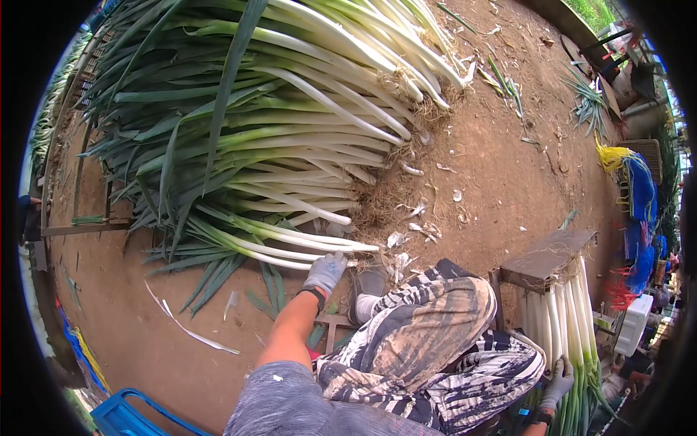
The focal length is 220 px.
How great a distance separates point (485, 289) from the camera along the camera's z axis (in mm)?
312

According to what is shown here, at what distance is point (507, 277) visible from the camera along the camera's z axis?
451 millimetres

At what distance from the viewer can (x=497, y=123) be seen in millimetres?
661

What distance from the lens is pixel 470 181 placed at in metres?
0.66

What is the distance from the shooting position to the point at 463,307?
0.30 metres

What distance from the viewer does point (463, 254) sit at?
2.177 feet

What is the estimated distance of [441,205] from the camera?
2.163 feet

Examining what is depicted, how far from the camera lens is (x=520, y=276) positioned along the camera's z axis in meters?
0.40

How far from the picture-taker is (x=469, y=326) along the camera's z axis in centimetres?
28.8
